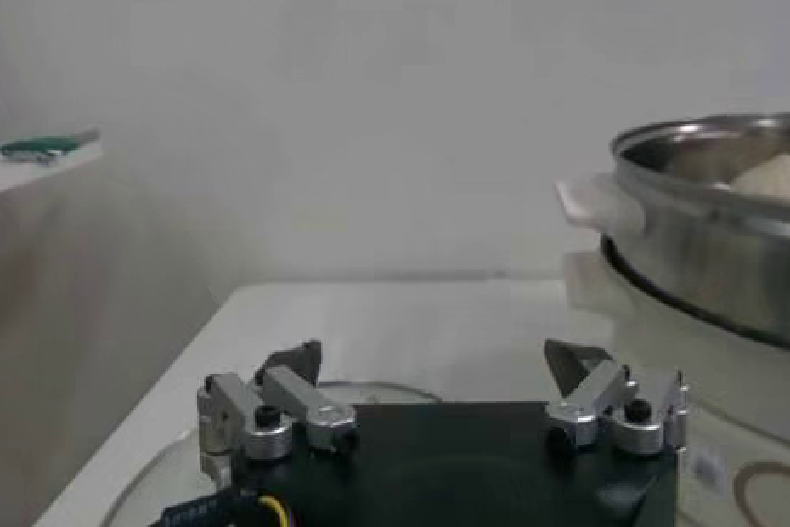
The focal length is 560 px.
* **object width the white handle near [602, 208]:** 1.7 inches
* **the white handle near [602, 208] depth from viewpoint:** 13.4 inches
